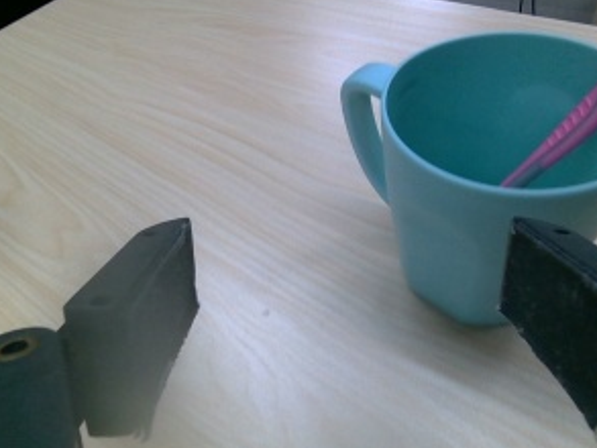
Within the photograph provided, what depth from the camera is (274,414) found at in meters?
0.195

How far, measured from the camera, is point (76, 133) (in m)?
0.359

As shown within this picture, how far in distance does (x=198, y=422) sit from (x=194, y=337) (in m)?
0.042

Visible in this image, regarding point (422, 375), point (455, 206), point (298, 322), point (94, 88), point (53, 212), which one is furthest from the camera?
point (94, 88)

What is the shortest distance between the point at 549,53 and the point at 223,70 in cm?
27.6

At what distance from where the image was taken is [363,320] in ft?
0.706

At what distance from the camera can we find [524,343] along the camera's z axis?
0.639 ft

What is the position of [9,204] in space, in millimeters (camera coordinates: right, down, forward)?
(-206, -14, 318)

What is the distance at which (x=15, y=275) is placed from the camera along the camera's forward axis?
273mm

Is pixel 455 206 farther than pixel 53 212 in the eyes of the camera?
No

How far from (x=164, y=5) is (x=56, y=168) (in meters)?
0.251

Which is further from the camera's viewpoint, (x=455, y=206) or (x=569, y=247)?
(x=455, y=206)

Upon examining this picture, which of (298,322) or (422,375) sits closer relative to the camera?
(422,375)

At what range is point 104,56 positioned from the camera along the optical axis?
43.4 centimetres

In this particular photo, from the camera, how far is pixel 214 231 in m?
0.268

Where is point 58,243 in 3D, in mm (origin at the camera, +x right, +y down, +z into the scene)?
(-153, 12, 285)

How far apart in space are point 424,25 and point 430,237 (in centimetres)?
27.7

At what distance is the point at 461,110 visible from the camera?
19.3cm

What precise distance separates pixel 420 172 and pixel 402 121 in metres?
0.052

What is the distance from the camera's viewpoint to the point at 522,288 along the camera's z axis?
0.091 meters

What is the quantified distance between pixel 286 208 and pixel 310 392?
0.110 metres

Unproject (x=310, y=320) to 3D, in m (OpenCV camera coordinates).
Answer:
(0.006, 0.048, 0.220)

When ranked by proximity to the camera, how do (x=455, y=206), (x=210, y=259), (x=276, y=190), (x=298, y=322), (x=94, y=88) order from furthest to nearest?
(x=94, y=88) → (x=276, y=190) → (x=210, y=259) → (x=298, y=322) → (x=455, y=206)
